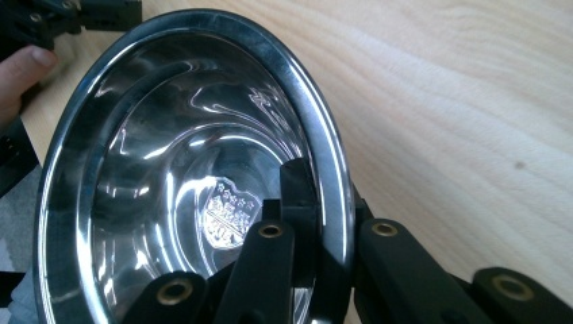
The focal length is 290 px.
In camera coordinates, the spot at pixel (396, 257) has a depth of 0.063 meters.
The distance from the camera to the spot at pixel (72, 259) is 0.162 meters.
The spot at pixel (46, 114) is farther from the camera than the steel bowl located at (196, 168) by 0.067 meters.
